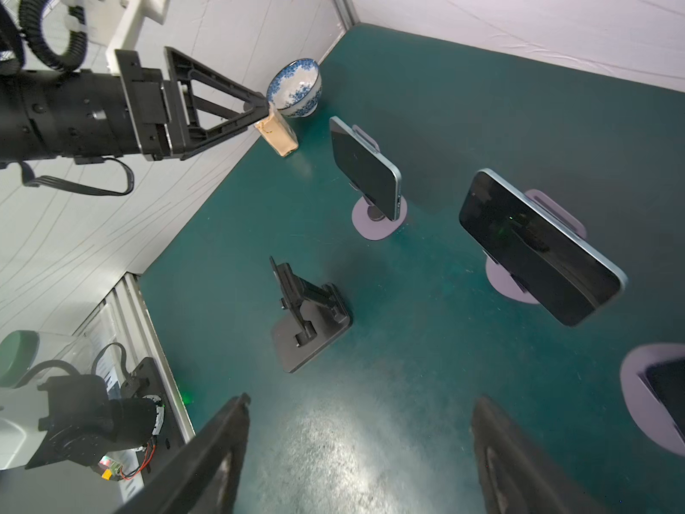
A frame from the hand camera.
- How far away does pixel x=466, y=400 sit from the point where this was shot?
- 30.5 centimetres
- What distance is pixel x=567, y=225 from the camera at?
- 22.0 centimetres
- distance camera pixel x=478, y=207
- 28.7 centimetres
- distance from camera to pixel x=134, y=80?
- 20.8 centimetres
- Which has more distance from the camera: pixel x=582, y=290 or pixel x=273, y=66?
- pixel x=273, y=66
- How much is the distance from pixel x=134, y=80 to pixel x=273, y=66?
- 49.9 centimetres
